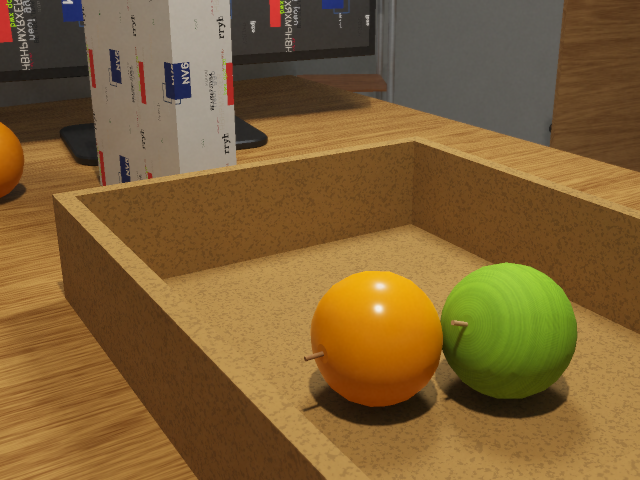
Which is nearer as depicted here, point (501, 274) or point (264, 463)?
point (264, 463)

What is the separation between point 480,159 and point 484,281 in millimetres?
216

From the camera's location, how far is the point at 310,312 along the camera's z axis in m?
0.538

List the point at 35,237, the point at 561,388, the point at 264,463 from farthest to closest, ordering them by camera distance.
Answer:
the point at 35,237, the point at 561,388, the point at 264,463

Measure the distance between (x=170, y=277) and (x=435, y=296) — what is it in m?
0.189

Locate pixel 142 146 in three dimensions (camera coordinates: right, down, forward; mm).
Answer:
(-156, -82, 721)

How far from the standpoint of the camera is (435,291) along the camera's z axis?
0.568 meters

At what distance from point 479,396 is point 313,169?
9.77 inches

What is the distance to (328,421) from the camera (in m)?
0.421

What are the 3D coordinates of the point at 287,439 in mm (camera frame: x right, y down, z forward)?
(-11, 69, 284)

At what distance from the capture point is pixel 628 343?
0.497m

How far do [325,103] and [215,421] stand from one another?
2.875 feet

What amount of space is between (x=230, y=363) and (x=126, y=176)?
46.4cm

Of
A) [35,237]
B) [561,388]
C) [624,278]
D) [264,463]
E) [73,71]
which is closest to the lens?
[264,463]

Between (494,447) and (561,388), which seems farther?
(561,388)

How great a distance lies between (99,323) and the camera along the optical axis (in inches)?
19.45

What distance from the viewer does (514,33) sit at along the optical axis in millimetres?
3581

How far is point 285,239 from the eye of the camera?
2.080 feet

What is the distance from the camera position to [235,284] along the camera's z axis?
0.581m

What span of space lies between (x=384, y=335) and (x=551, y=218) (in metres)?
0.210

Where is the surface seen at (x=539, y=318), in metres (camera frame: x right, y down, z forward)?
(0.108, 0.038, 0.403)

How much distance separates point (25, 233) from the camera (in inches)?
27.05

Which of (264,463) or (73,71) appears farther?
(73,71)
